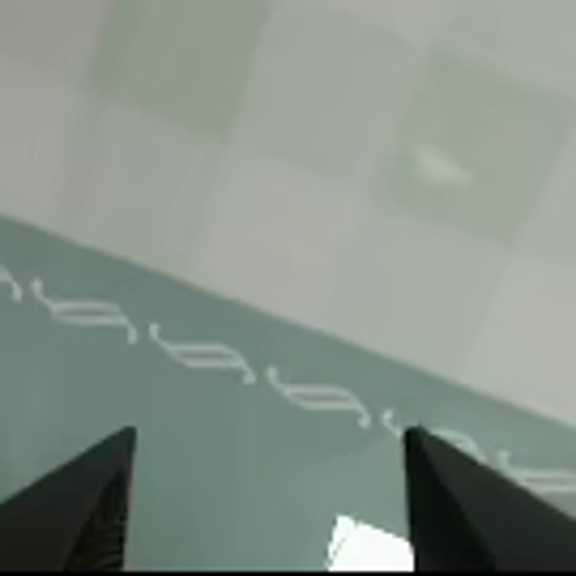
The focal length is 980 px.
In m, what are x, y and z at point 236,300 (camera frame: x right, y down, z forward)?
(-0.014, 0.004, 0.274)

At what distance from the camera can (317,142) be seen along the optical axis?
0.252 meters

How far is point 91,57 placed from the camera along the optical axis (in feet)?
0.813

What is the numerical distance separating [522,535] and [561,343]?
0.134 meters

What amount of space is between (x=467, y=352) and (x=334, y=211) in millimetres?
55

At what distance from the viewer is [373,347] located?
27.6 cm

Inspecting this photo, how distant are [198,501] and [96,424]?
40 millimetres

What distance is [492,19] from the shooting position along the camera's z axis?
0.235 metres

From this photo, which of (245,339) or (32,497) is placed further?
(245,339)

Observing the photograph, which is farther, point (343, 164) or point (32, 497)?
point (343, 164)

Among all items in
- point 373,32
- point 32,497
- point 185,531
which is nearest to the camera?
point 32,497

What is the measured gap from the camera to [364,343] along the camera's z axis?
0.904 feet

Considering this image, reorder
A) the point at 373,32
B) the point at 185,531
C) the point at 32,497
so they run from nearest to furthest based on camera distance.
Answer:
the point at 32,497
the point at 373,32
the point at 185,531

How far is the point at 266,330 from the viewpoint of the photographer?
27.7 cm

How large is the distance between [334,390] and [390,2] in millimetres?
110

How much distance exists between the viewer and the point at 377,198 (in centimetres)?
25.7

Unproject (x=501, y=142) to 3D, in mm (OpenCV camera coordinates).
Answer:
(54, -37, 248)

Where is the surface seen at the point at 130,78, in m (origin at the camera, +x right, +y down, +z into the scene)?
(-0.041, -0.054, 0.249)

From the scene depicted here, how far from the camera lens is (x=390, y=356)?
10.89 inches

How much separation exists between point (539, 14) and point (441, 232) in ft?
0.197

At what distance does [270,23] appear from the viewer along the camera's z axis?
240 millimetres

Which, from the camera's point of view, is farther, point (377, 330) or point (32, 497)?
point (377, 330)

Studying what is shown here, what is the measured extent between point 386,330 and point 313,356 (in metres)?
0.022
